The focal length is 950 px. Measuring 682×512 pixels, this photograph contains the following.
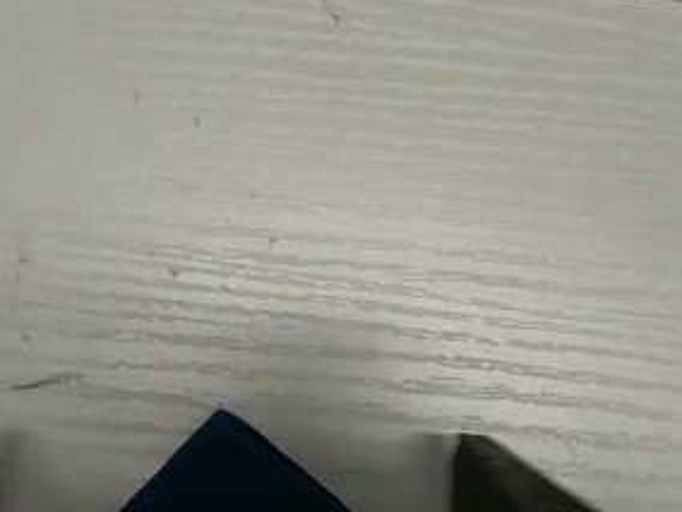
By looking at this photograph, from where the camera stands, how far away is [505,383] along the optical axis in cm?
16.4

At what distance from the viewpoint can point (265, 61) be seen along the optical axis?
171mm

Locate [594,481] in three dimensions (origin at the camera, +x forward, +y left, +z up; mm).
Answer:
(162, -43, -39)

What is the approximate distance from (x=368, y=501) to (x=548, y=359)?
0.129 feet

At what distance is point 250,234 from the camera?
166mm

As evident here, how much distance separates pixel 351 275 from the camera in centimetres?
16.6

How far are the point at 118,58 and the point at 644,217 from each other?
96mm

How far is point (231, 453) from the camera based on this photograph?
155 mm

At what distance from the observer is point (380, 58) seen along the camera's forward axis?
0.563 feet

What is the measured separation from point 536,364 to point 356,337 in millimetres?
31

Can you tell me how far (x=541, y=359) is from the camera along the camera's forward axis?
16.5 cm

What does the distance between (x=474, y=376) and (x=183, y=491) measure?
5.3cm

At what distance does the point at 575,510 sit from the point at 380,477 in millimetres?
57

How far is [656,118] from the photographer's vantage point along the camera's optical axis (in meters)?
0.172

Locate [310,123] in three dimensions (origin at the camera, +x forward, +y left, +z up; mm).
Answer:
(169, 6, 23)

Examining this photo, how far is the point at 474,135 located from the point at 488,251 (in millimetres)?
20

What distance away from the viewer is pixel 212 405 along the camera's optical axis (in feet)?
0.527

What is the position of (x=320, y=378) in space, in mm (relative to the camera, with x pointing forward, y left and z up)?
(162, 4, -21)
